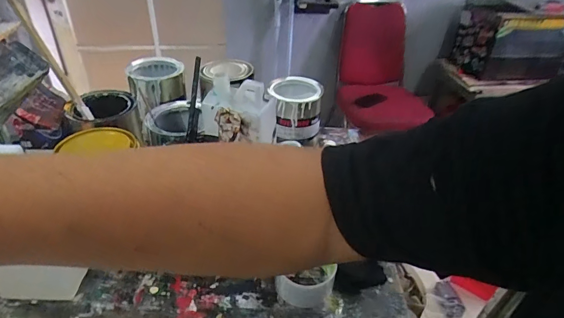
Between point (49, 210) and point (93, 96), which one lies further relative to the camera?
point (93, 96)

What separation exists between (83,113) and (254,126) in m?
0.31

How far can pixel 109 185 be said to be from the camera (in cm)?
17.3

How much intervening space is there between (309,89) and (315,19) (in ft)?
4.77

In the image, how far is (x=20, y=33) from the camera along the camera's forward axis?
162.2 centimetres

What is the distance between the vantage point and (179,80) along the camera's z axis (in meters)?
0.73

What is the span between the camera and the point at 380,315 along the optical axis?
0.51m

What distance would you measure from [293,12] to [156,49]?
734 millimetres

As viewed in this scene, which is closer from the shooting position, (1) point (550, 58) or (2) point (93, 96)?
(2) point (93, 96)

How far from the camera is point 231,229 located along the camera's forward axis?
0.20 m

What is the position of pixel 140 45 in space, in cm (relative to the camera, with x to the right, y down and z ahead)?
(-73.4, -58.5, 194.7)

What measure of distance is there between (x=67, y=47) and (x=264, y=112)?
1863 millimetres

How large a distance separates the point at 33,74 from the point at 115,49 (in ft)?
6.20

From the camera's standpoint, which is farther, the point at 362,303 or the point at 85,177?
the point at 362,303

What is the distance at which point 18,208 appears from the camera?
0.15 m

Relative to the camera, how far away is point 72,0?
69.44 inches

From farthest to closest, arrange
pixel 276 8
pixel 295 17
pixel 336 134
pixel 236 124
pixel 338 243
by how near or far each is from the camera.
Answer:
pixel 295 17 > pixel 276 8 > pixel 336 134 > pixel 236 124 > pixel 338 243

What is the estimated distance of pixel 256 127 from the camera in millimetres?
512

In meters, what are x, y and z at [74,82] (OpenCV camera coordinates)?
(-1.137, -0.418, 2.059)

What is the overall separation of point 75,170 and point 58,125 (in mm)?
490

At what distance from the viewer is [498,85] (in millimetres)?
1863

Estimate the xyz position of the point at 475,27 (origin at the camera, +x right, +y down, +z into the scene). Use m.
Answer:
(1.040, -0.706, 2.026)

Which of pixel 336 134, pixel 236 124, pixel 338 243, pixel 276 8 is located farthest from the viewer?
pixel 276 8
